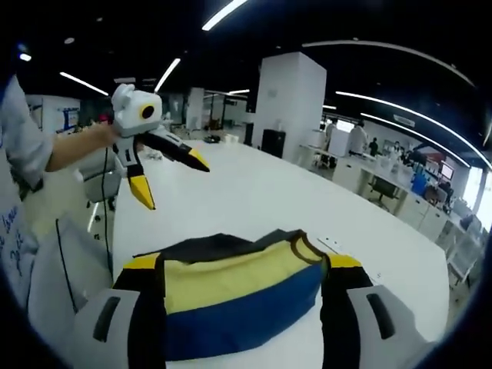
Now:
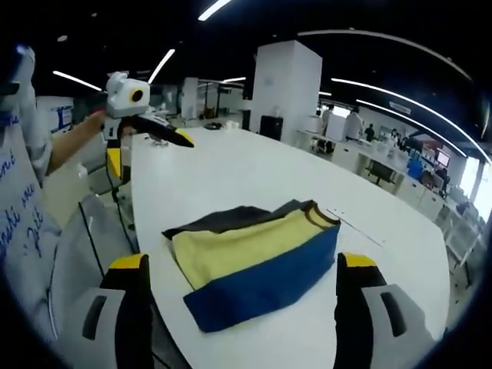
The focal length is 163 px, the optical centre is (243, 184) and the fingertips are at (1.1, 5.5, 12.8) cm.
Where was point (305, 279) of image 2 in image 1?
[279, 320]
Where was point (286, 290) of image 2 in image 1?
[253, 332]
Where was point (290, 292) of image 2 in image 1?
[258, 334]
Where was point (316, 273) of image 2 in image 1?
[293, 313]
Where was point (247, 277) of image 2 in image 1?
[212, 314]
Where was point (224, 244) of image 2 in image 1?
[192, 276]
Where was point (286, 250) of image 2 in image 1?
[262, 287]
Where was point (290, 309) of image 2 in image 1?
[256, 351]
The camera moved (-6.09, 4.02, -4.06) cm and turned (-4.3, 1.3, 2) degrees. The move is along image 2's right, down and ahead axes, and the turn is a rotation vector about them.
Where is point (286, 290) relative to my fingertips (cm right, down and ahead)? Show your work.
Match in image 1: (253, 332)
Lens distortion: too large to triangulate
Estimated depth ≈ 24.6 cm
Right of the camera ≈ 8.0 cm
Down from the camera ≈ 19.6 cm
From the fingertips = (right, down, depth) − fingertips = (8.0, 19.6, 24.6) − (1.1, 5.5, 12.8) = (6.9, 14.1, 11.8) cm
Between the fingers? no
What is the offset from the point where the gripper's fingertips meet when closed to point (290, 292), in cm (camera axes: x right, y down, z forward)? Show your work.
Match in image 1: (258, 334)
Lens distortion: too large to triangulate
Estimated depth ≈ 24.4 cm
Right of the camera ≈ 8.9 cm
Down from the camera ≈ 20.0 cm
From the fingertips = (right, down, depth) − fingertips = (8.9, 20.0, 24.4) − (1.1, 5.5, 12.8) = (7.8, 14.5, 11.6) cm
Between the fingers? no
